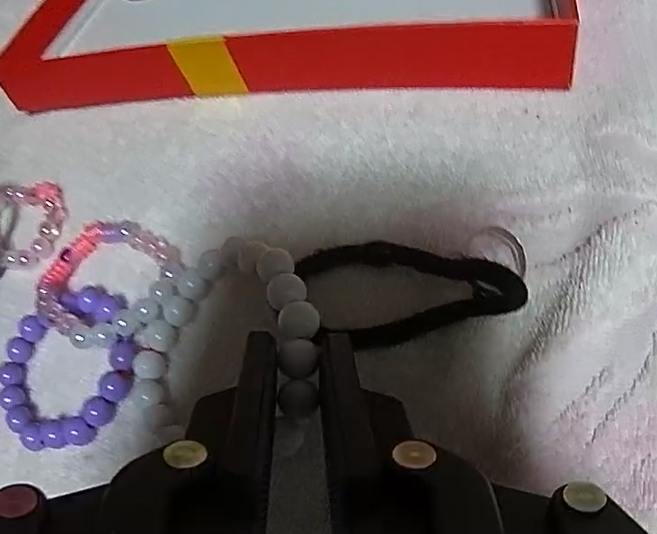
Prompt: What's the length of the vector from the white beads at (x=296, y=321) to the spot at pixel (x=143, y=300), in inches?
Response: 2.5 in.

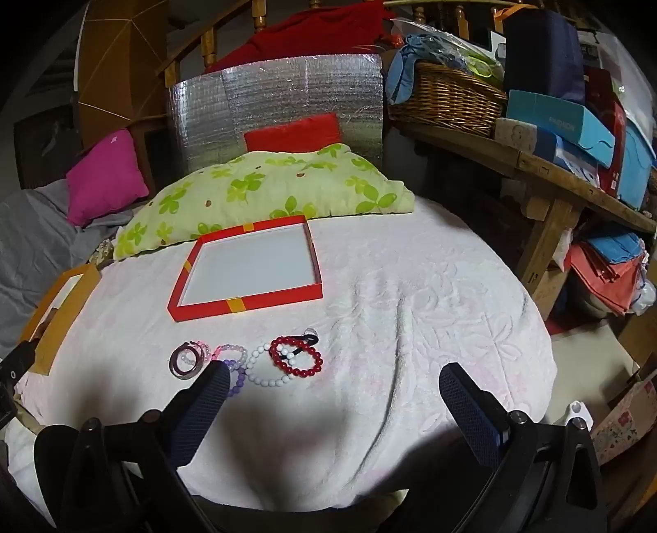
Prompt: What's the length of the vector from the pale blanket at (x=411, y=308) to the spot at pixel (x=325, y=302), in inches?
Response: 5.2 in.

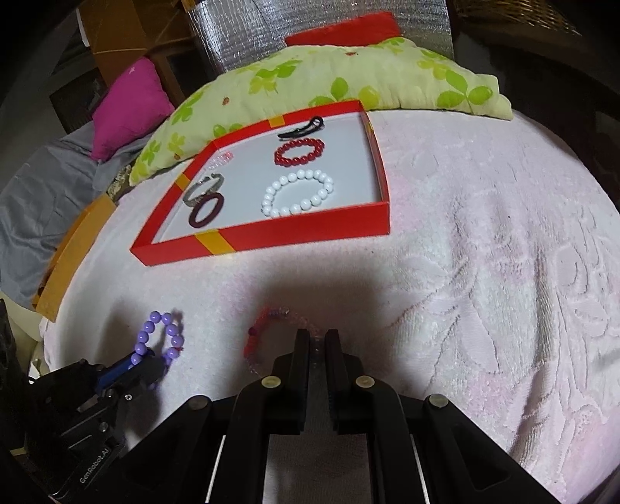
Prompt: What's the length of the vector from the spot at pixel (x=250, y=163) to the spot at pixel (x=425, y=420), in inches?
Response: 12.5 in.

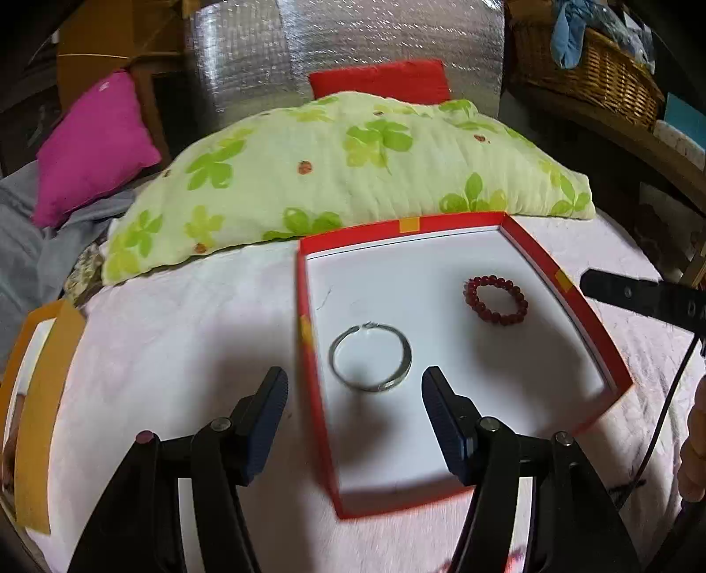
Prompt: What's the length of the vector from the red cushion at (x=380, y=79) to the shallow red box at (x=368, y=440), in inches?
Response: 33.0 in.

